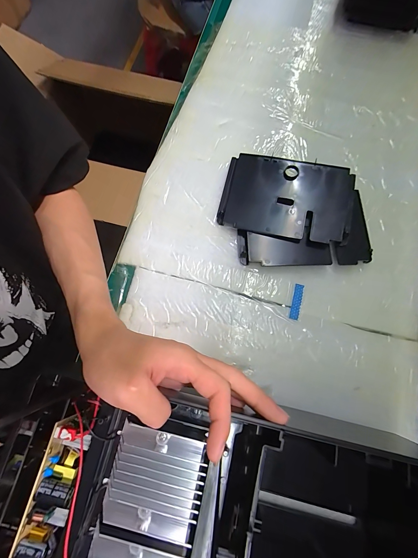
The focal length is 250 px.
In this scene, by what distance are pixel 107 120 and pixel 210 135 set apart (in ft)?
3.413

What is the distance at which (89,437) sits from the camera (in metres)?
0.235

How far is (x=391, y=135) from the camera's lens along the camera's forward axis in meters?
0.409

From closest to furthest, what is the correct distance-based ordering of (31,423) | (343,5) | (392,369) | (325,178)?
1. (31,423)
2. (392,369)
3. (325,178)
4. (343,5)

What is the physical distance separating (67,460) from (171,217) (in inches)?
12.11

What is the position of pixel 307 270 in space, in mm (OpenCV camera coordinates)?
(135, -12, 345)

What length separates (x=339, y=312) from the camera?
33.6 cm

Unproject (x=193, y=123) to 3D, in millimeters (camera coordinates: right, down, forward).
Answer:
(-26, -263, 428)

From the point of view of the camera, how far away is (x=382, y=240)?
36.9 centimetres

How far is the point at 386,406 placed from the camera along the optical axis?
0.303 metres

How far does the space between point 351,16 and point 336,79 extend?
0.123m

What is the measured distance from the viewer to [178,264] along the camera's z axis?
1.178ft

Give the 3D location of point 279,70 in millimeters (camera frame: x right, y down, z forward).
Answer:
(125, -368, 447)

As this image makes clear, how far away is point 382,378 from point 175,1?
4.124ft

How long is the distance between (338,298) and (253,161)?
0.779 ft

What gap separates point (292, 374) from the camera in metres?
0.321

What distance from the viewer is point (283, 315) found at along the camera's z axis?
339 millimetres

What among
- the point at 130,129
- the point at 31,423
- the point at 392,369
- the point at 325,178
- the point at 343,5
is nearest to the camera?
the point at 31,423

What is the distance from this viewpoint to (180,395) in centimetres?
21.7

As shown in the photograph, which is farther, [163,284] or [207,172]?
[207,172]

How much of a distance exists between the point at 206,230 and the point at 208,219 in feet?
0.061

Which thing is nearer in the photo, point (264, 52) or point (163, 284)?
point (163, 284)

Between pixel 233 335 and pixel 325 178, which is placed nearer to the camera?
pixel 233 335
